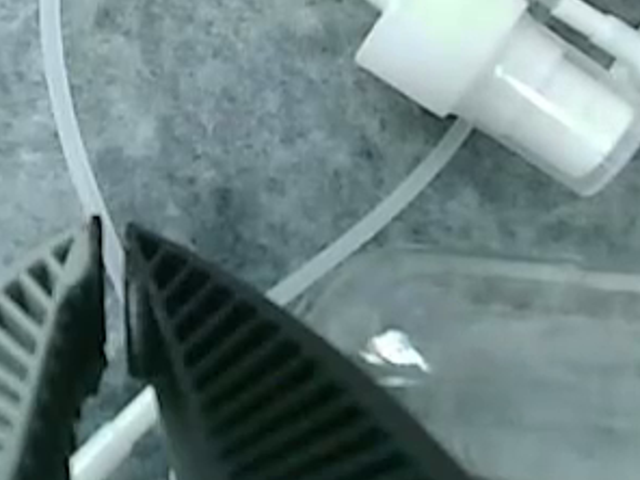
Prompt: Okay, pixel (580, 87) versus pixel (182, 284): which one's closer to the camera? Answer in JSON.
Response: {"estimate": "pixel (182, 284)"}

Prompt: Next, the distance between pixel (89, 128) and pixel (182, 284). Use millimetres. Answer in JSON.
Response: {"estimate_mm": 54}

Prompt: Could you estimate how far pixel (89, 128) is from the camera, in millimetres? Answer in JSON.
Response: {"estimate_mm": 169}

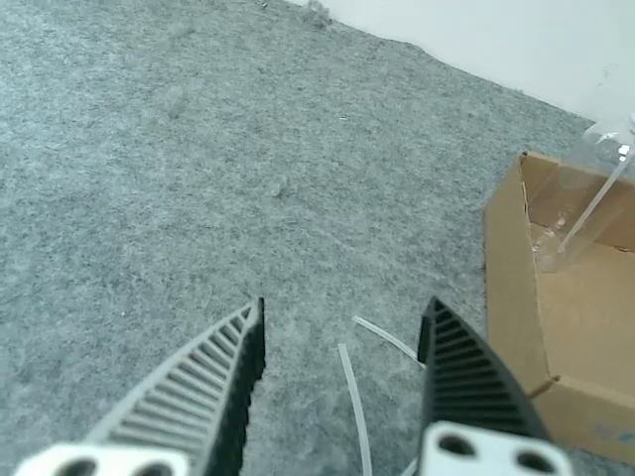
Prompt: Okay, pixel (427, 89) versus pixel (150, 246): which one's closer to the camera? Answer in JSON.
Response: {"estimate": "pixel (150, 246)"}

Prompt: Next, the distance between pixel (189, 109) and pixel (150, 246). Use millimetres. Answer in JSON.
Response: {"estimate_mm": 127}

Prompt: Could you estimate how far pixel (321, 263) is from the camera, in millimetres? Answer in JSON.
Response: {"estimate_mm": 256}

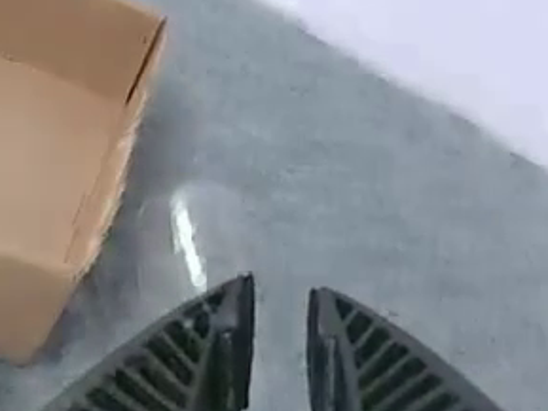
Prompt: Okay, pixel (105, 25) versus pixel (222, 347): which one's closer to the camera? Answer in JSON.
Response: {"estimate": "pixel (222, 347)"}

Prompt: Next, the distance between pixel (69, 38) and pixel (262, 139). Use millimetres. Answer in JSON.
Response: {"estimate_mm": 133}

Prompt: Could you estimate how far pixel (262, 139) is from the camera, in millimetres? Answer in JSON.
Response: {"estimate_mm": 525}

